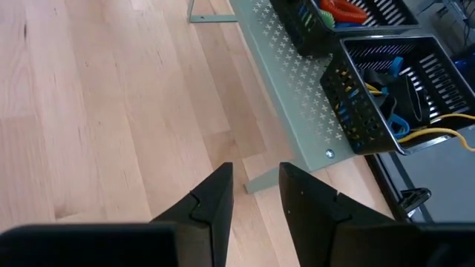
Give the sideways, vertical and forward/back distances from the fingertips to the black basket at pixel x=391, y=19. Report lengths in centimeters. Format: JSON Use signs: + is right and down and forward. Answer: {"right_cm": 17.7, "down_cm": -8.2, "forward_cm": 22.4}
